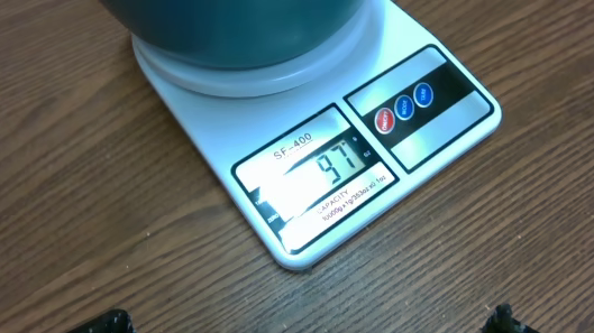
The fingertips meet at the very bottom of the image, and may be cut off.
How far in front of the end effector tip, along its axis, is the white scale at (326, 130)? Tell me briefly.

119 mm more.

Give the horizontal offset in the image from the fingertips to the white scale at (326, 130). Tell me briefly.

From here, 7 mm to the right.

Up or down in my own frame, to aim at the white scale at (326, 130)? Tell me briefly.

Needs to go up.

